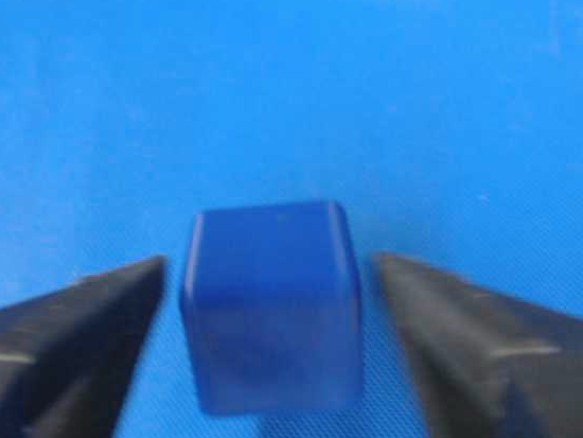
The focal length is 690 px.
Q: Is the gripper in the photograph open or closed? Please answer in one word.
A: Open
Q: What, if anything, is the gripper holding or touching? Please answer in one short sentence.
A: The gripper does not appear to be holding anything, as there are visible gaps between its fingers and the blue block.
Q: how far away is the blue block @ 269,317 from the camera in this shot
No need to be exact.
A: 5 inches
Q: Any idea how far the point at 102,189 is from the blue block @ 269,317? No need to be exact.
A: 4 inches
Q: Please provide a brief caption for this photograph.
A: Blue block on a blue textured surface
Q: How far off is the point at 373,223 from whoever took this picture? No need to be exact.
A: 8 inches
